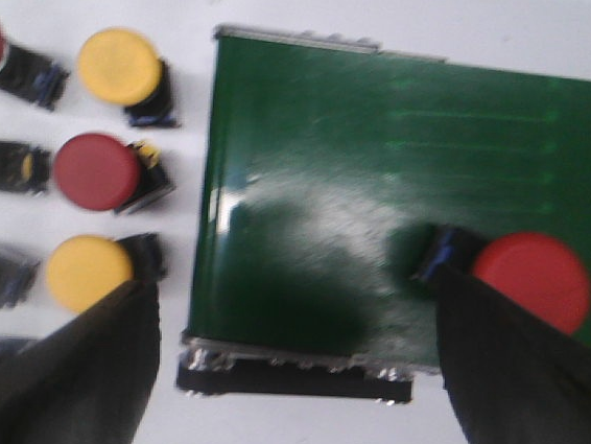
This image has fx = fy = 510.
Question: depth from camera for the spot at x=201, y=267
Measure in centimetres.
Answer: It's 24.2 centimetres away.

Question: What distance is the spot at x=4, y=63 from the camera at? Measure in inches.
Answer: Maybe 9.7 inches.

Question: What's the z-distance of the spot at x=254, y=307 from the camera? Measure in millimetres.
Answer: Close to 242 millimetres.

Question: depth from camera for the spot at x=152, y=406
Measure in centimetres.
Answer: Around 31.1 centimetres.

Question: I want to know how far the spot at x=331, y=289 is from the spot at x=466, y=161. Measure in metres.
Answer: It comes to 0.089 metres.

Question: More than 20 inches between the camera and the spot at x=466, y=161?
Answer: No.

